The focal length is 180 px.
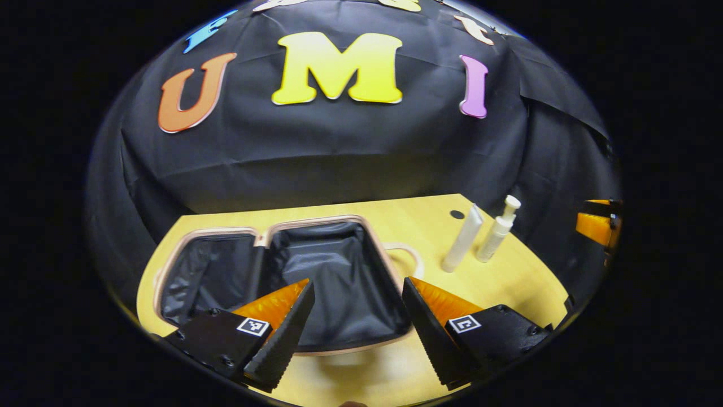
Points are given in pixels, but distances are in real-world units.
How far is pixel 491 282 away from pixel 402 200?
404mm

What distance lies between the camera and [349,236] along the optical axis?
1.298ft

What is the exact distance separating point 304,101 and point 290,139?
0.401 feet

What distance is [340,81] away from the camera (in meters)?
0.362

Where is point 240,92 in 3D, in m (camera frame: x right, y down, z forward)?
(-0.318, -0.338, 0.299)

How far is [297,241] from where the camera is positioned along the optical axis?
1.199 feet

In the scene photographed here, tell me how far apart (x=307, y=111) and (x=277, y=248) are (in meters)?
0.379

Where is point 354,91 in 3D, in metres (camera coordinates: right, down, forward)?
(-0.017, -0.344, 0.386)

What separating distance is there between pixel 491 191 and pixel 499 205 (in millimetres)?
90

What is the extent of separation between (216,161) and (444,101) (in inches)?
28.26

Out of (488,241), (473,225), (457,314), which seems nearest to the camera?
(457,314)

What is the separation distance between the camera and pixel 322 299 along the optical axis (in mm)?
261

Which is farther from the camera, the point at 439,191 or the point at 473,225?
the point at 439,191

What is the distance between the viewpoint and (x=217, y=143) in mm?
347

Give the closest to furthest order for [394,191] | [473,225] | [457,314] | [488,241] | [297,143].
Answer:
[457,314] → [473,225] → [488,241] → [297,143] → [394,191]

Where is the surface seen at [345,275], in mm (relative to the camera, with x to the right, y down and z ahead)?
(-28, 147, 311)

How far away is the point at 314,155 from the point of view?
456 mm

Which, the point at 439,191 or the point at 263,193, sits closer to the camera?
the point at 263,193

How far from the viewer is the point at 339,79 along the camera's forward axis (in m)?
0.358

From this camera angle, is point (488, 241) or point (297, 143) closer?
point (488, 241)

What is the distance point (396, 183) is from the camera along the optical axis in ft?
1.872

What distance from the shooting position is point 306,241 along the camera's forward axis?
37.1cm

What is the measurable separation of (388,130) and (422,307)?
49.1 centimetres
